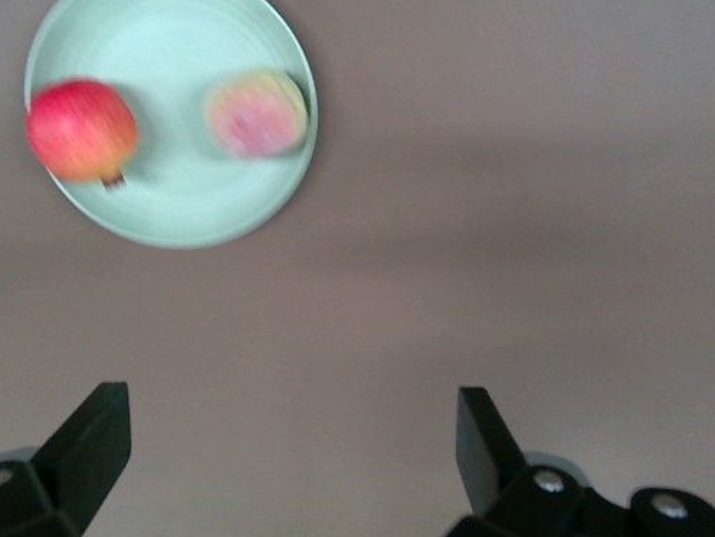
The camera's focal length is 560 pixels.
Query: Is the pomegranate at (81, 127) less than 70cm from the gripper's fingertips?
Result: yes
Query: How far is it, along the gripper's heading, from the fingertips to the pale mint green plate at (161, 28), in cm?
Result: 30.4
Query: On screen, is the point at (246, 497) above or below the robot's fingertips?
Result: below
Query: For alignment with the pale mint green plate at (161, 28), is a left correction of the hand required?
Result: yes
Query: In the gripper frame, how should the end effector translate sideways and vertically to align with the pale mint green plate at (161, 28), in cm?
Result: left by 12.6, then up by 16.0
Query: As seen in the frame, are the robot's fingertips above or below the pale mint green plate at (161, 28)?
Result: below
